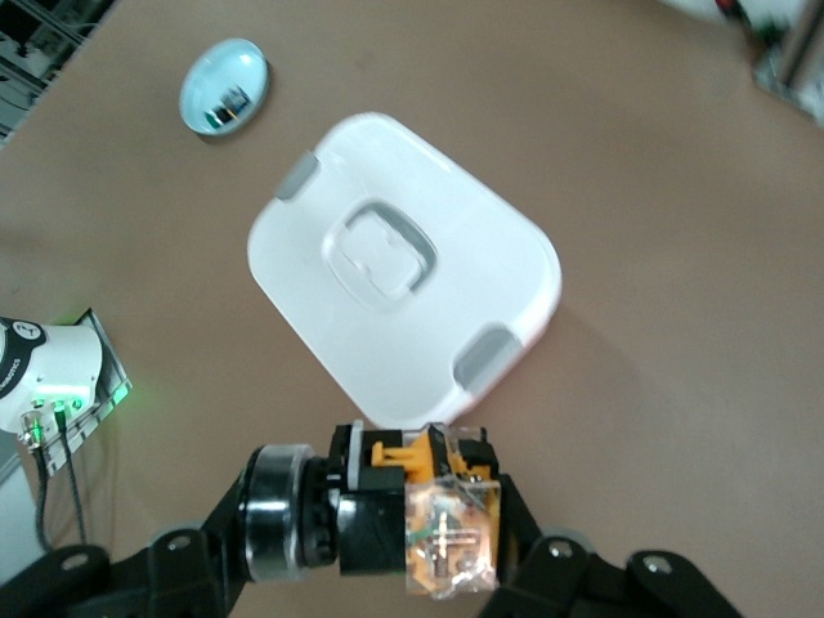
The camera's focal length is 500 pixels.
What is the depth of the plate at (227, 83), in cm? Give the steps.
Actual span ~ 18.5 cm
Opposite edges: (187, 125), (261, 51)
Span in the image = sqrt((261 - 187)**2 + (125 - 51)**2) = 105 px
Distance = focal length * actual span / span in the image = 500 * 18.5 / 105 = 88.1 cm
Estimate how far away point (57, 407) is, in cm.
80.9
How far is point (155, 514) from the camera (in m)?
0.733
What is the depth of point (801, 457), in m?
0.465
